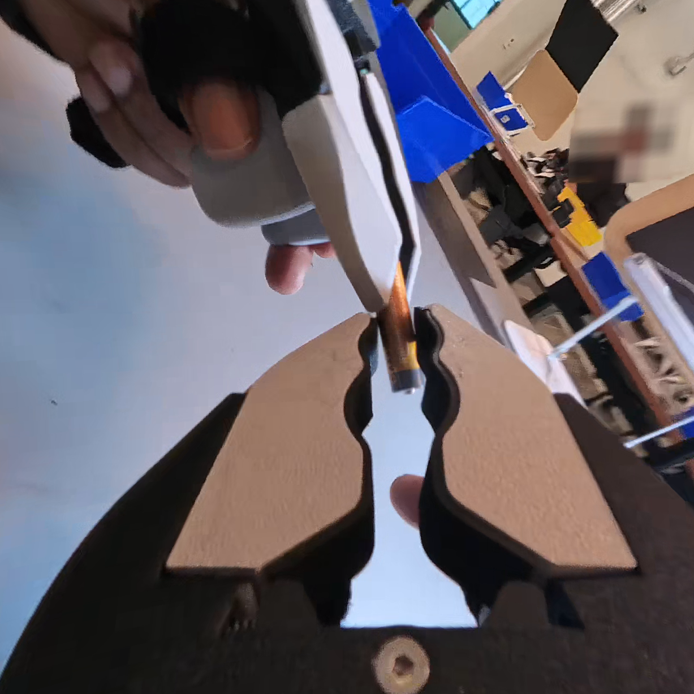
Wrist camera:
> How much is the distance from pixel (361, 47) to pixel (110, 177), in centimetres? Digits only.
13.1
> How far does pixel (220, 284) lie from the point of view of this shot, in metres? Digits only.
0.237
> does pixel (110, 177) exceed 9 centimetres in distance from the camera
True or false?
true
